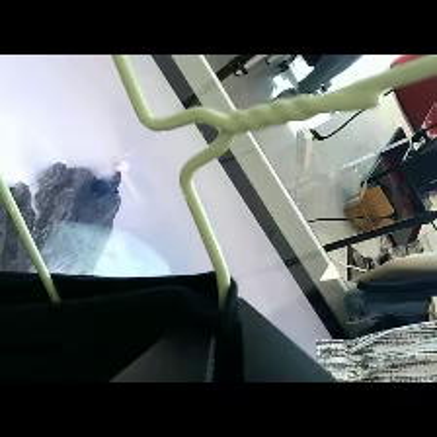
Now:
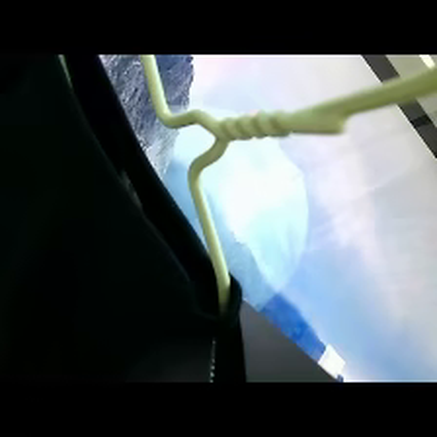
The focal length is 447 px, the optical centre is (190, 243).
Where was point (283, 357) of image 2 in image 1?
on the gripper
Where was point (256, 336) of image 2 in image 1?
on the gripper
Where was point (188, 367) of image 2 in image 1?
on the gripper
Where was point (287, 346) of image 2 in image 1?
on the gripper
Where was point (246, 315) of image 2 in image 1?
on the gripper
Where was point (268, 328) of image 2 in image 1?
on the gripper
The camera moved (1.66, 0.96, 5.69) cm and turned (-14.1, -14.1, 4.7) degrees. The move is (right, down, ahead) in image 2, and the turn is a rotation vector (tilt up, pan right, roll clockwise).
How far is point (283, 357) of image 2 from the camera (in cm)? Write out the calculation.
Same point in image 1: it moves with the camera, so can't triangulate
Estimated depth: about 11.4 cm
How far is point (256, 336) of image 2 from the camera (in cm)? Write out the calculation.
Same point in image 1: it moves with the camera, so can't triangulate
Estimated depth: about 12.6 cm
